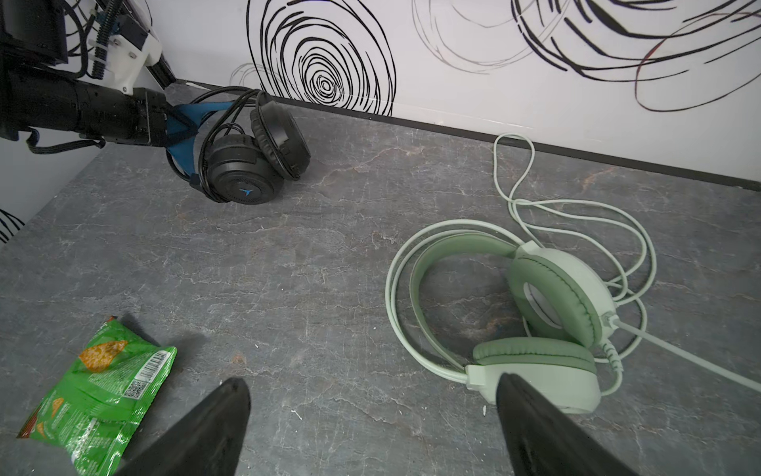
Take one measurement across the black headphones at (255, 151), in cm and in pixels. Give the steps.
Physical span ≈ 17.6 cm
Edges: (214, 201), (289, 113)
Span in pixels = √((289 − 214)² + (201 − 113)²) = 116 px
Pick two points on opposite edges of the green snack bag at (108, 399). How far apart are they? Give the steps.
Physical span ≈ 10.1 cm
Edges: (64, 374), (141, 419)
Span in pixels = √((141 − 64)² + (419 − 374)²) = 89 px
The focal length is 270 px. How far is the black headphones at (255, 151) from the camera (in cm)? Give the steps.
Distance from the camera = focal length × physical span / span in pixels = 270 × 17.6 / 116 = 41.0 cm
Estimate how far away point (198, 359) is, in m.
0.332
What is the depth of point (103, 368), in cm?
29.7
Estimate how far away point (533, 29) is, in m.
0.363
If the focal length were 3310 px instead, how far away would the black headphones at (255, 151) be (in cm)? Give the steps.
Distance from the camera = focal length × physical span / span in pixels = 3310 × 17.6 / 116 = 502.2 cm
